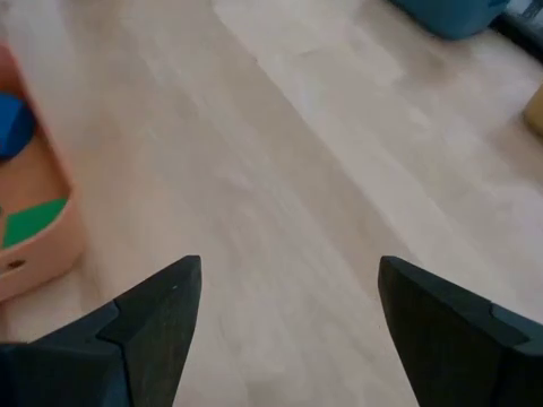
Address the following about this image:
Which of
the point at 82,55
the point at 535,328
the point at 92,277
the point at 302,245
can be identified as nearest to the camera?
the point at 535,328

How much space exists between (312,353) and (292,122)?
0.585 feet

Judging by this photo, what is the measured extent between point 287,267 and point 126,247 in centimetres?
10.0

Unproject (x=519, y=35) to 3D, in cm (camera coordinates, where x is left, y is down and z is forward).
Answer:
(-27.7, -18.8, 41.9)

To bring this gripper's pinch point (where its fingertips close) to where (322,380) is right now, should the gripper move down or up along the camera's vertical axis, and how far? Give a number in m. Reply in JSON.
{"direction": "down", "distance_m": 0.077}

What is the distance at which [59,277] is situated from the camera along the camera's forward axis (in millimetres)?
204

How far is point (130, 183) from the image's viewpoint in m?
0.245

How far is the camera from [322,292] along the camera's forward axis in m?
0.227

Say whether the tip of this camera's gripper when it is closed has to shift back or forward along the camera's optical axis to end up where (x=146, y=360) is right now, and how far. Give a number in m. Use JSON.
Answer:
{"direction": "back", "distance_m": 0.043}

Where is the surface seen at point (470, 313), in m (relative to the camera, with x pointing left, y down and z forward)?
(-0.038, 0.021, 0.071)

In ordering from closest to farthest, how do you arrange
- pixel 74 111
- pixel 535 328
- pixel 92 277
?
pixel 535 328 → pixel 92 277 → pixel 74 111

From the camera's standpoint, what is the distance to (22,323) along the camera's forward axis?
0.187 metres

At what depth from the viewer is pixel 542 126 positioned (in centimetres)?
33.7

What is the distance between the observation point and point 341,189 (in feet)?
0.894

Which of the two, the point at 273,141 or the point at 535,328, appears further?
the point at 273,141

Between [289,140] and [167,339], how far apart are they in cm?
23.0

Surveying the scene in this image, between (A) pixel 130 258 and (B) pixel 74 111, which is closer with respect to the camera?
(A) pixel 130 258

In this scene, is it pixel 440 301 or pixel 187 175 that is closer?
pixel 440 301

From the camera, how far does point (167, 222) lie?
0.235m

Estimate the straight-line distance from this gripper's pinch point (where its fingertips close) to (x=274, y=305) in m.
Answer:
0.115

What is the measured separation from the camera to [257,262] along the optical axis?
0.753ft

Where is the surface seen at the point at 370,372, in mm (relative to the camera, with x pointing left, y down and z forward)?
(-55, 94, 205)

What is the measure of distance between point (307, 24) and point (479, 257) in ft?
0.914

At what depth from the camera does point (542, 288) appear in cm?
25.4

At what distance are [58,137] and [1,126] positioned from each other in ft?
0.121

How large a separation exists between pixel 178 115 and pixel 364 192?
0.508 feet

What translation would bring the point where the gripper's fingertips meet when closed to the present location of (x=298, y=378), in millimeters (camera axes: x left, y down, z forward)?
(-8, 75, 87)
